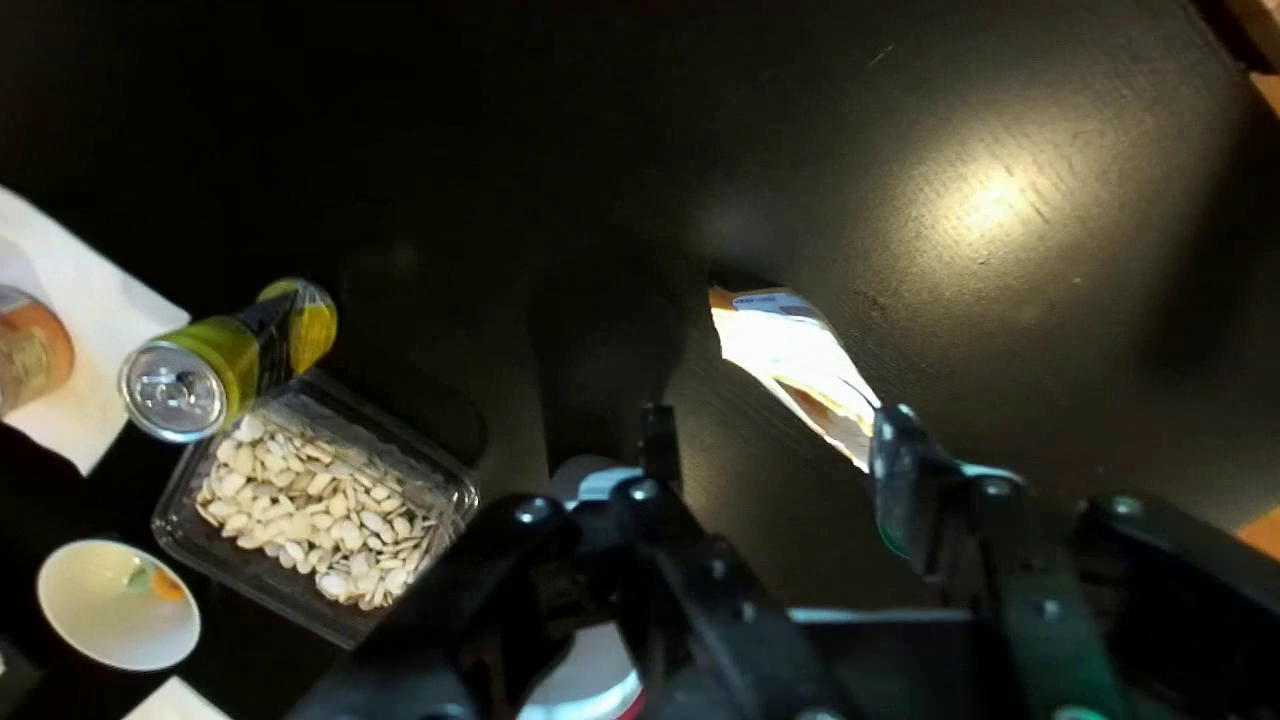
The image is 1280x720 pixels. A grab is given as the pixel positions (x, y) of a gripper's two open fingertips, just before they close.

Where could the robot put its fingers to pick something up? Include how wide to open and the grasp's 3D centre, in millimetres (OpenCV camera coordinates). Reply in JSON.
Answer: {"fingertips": [[160, 313], [255, 429]], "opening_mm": 76, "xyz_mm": [-233, 5, 394]}

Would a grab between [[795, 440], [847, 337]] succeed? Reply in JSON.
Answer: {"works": true}

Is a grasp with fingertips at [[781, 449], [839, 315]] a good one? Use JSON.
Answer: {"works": true}

